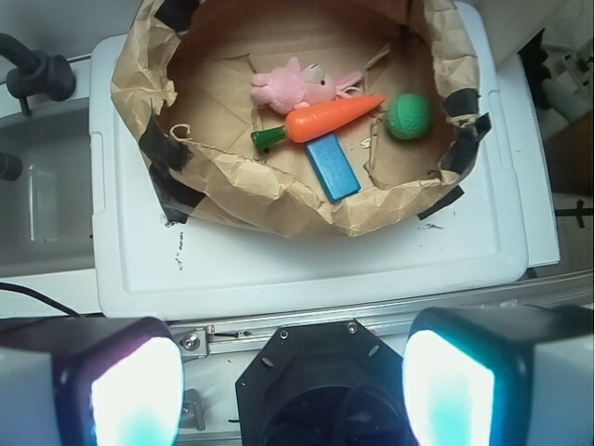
> What depth does the camera see the surface at (349, 32) at, in centimetres? Roughly is fine. Answer in JSON.
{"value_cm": 30}
> What's the depth to the pink bunny @ (296, 86), in centimetres? Roughly is fine. Answer in JSON.
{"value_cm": 27}
> If I'm looking through this camera, how far away is the surface at (113, 289), in centimetres? Roughly is fine. Answer in JSON.
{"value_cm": 28}
> How far is the pink bunny @ (296, 86) away from the carrot @ (330, 118), in centimetres? Roughly is fine. Answer in JSON.
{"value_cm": 4}
> What depth would a depth sensor at the camera report for the surface at (166, 277), in centimetres? Roughly is fine. Answer in JSON.
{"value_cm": 29}
> I'd like to know the distance between the surface at (296, 84) and the surface at (85, 120). Measure in centimetres. Roughly is fine. Answer in JSON.
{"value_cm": 22}
